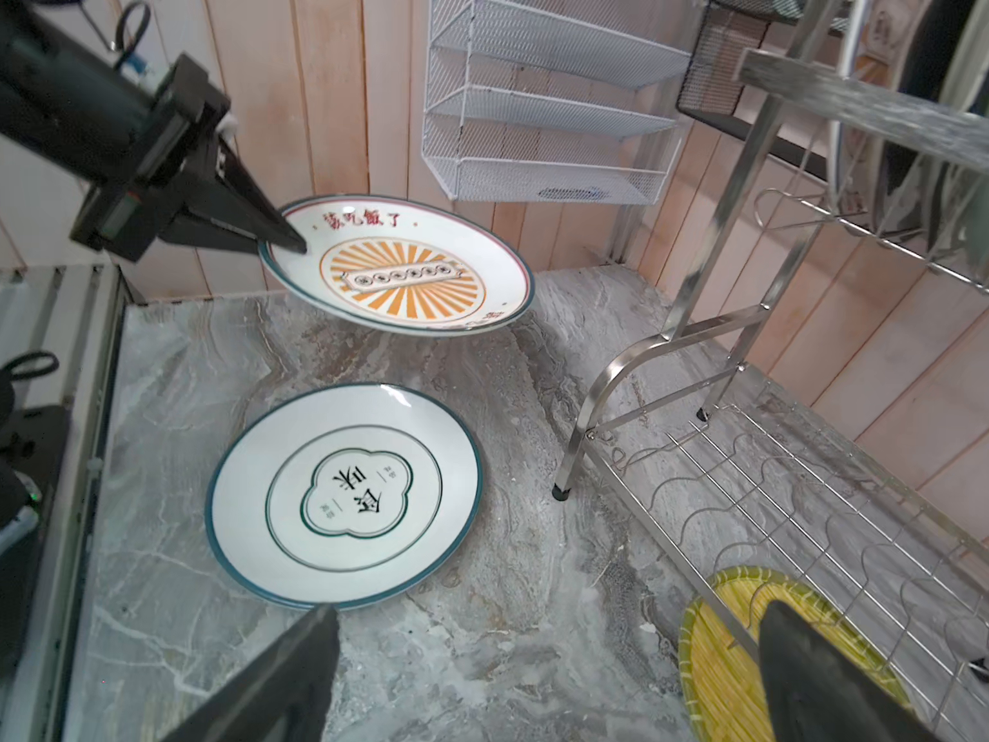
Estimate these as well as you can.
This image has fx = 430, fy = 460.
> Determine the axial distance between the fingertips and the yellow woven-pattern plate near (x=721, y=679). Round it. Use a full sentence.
For the fingertips to be even with the yellow woven-pattern plate near (x=721, y=679), the arm must advance 0.12 m.
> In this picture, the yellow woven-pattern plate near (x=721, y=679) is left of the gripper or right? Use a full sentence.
To bring the tool in line with the yellow woven-pattern plate near (x=721, y=679), nudge it right.
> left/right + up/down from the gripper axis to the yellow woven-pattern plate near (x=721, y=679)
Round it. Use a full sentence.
In gripper coordinates, pointing the fingers straight at the yellow woven-pattern plate near (x=721, y=679) calls for a shift of 0.13 m right and 0.23 m down.
